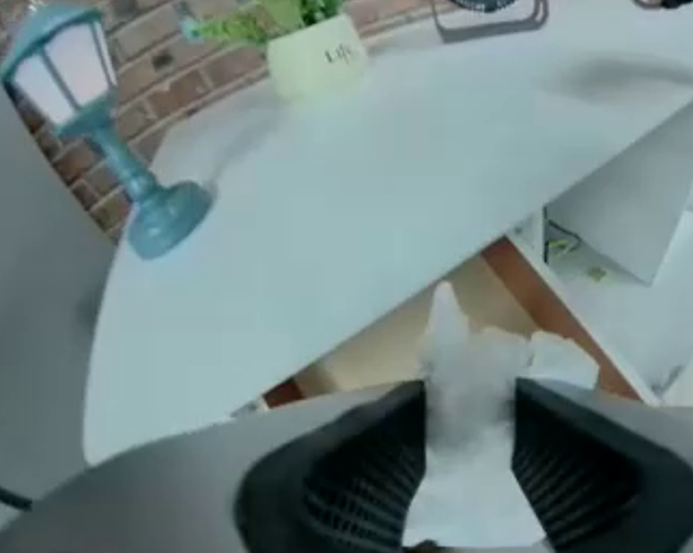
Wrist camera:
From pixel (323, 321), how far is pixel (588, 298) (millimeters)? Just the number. 941
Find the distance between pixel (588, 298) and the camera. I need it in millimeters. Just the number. 777
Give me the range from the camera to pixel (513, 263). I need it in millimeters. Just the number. 311
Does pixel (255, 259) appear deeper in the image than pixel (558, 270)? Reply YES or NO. NO
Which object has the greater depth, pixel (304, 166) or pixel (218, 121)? pixel (218, 121)
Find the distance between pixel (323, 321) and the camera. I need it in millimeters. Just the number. 157
